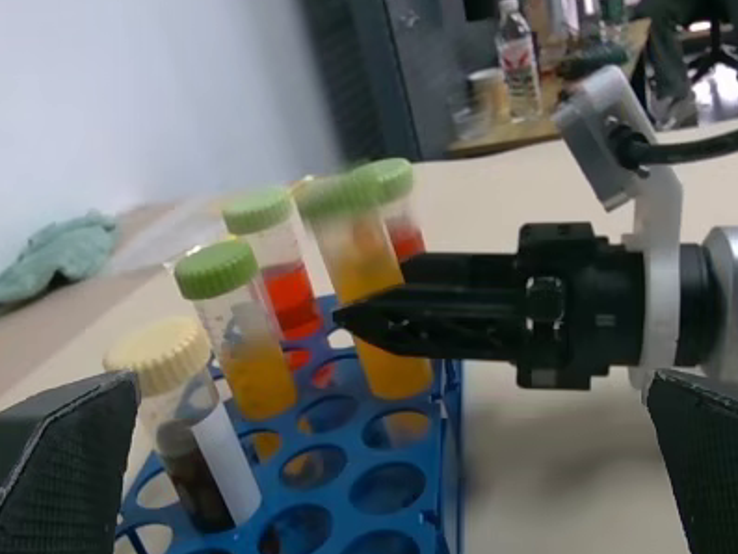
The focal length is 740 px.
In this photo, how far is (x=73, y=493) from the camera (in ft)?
0.248

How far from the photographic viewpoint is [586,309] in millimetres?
263

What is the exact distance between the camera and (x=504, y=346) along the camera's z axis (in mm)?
274

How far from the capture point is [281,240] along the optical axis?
362 millimetres

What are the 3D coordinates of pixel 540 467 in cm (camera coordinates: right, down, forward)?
(7.1, 7.9, 30.7)

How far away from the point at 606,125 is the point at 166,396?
0.169 meters

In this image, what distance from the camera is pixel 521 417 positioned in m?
0.343

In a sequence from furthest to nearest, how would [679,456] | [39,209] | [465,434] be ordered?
[39,209] > [465,434] > [679,456]

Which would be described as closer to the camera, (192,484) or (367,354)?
(192,484)

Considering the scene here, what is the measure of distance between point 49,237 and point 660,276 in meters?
0.659

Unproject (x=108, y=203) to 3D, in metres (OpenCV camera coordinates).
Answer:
(-0.313, -0.089, 0.876)

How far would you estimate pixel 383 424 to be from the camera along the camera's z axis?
295mm

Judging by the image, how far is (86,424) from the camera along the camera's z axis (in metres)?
0.080

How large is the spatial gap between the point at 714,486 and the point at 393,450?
7.54 inches

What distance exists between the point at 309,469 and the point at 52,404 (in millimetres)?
213

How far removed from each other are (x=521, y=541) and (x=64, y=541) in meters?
0.230

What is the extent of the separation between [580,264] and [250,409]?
0.149 m

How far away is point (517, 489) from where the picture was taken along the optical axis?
29.9cm

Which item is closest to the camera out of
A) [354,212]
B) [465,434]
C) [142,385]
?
[142,385]

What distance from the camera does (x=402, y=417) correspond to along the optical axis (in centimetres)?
29.5

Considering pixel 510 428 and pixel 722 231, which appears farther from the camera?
pixel 510 428

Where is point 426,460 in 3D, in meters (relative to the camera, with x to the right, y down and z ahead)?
(0.020, 0.065, 0.260)
